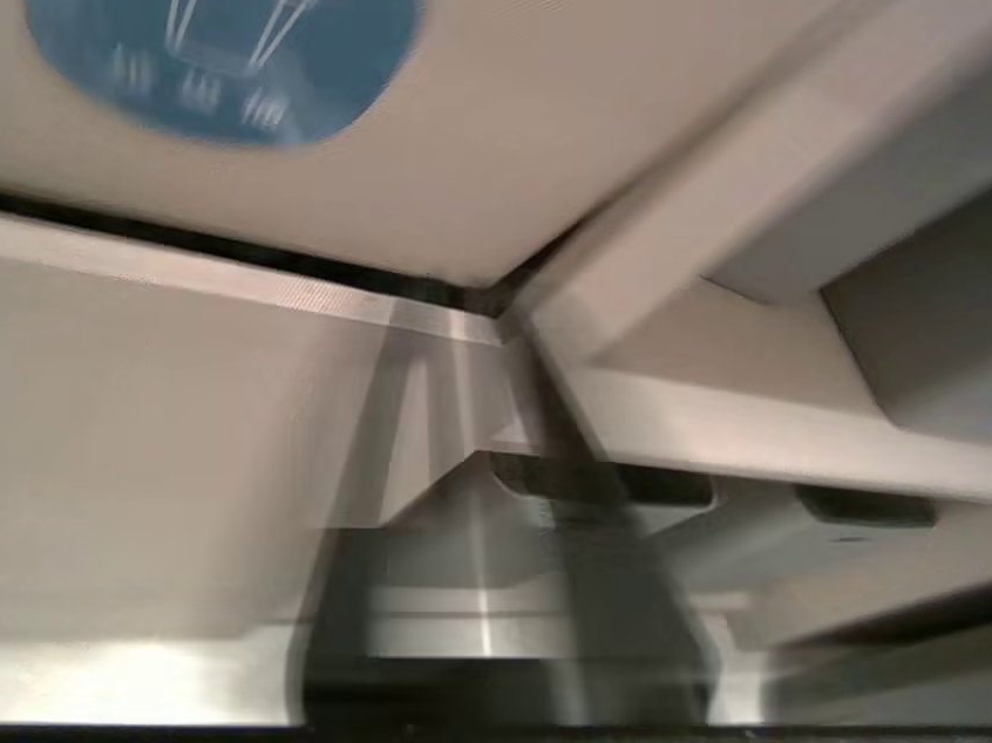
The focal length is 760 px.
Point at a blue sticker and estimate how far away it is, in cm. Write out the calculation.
Pixel: (225, 8)
Opposite edges: (28, 22), (418, 22)
Size in the image = 418 − 28 = 390 px
True size ≈ 9.4 cm
Distance = focal length × true size / size in the image = 760 × 9.4 / 390 = 18.3 cm
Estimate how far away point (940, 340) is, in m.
0.654
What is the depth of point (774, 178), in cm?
25.2
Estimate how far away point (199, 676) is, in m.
0.723
